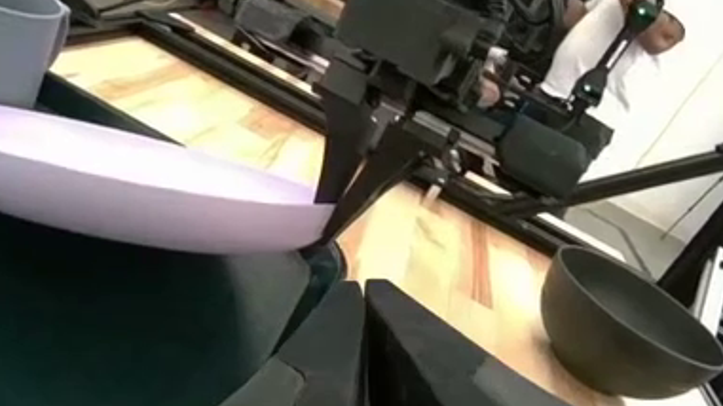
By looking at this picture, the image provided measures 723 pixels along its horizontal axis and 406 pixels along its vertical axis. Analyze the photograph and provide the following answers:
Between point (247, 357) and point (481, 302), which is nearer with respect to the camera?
point (247, 357)

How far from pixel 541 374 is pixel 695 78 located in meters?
4.00

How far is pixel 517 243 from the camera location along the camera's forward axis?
0.76 metres

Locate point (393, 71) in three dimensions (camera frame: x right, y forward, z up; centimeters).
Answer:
(1.5, 30.4, 6.5)

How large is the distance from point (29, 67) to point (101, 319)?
0.671 ft

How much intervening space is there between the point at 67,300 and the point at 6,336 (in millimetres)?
41

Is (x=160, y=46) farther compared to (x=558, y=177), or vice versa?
(x=160, y=46)

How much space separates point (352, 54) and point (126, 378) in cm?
19.7

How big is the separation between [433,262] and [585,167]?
31.3cm

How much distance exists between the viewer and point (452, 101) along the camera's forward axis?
0.30 meters

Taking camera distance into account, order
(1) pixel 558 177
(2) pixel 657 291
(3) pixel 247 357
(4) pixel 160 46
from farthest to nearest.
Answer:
(4) pixel 160 46 > (2) pixel 657 291 > (3) pixel 247 357 > (1) pixel 558 177

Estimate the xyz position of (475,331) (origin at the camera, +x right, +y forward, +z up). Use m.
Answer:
(0.093, 0.518, -0.106)

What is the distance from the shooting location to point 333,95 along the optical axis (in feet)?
1.02

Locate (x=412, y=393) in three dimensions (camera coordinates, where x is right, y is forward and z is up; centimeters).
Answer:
(0.6, 7.5, -2.3)

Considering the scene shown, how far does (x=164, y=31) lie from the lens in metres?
0.78

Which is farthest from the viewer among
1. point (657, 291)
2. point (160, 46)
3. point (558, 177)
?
point (160, 46)

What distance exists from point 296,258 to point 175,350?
6.09 inches

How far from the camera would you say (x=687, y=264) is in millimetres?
768

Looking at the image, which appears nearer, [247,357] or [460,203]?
[247,357]

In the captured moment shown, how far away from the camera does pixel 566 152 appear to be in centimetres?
29.3

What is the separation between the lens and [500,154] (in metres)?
0.30

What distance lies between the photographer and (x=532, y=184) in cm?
29.5

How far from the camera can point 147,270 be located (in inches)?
14.59
